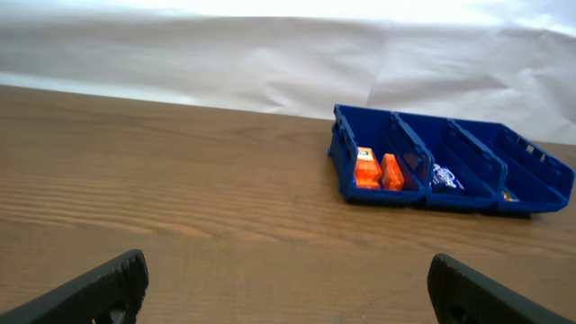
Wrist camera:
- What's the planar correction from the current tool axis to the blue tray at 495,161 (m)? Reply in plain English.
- To line the gripper up with the blue tray at 495,161 in its own frame, it should move 0.265 meters to the right and 0.096 meters down.
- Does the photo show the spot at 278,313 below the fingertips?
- Yes.
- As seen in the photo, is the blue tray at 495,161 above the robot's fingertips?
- Yes.
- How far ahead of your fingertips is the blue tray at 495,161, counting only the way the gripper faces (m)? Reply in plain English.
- The remaining forward travel before the fingers are even with the blue tray at 495,161 is 0.291 meters.
